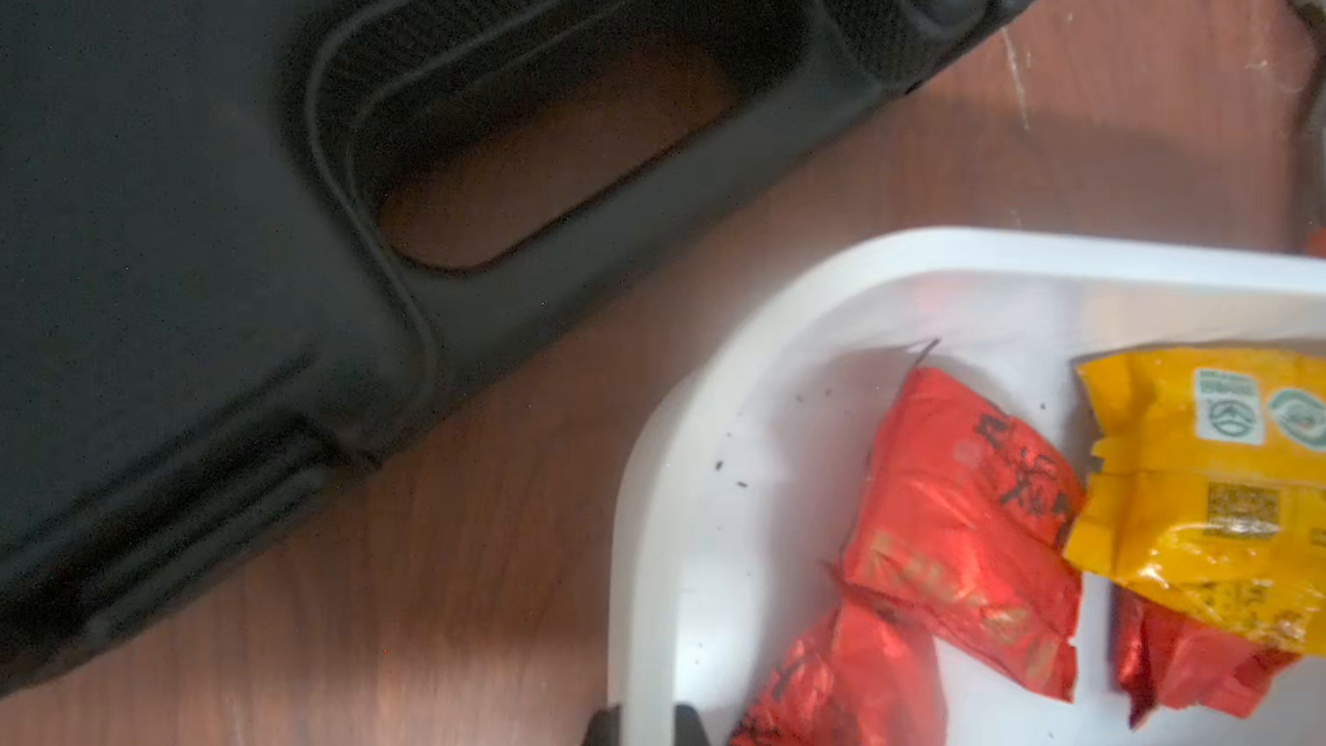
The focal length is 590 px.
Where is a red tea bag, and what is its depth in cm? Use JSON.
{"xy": [973, 494], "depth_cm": 13.8}
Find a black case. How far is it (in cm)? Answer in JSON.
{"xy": [147, 54], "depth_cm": 6.4}
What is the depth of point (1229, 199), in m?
0.199
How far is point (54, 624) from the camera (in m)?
0.065
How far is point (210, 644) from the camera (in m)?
0.117
